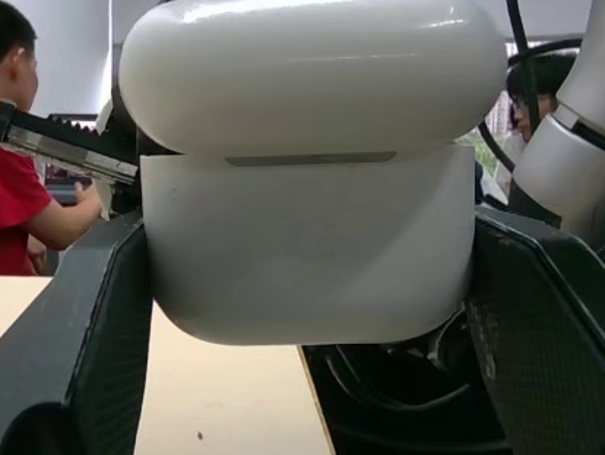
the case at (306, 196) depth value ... 0.09 meters.
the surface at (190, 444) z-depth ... 0.37 meters.
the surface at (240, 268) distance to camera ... 0.09 meters.
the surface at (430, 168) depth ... 0.09 meters.
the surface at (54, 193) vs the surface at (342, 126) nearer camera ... The surface at (342, 126).
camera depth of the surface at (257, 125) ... 0.08 meters.
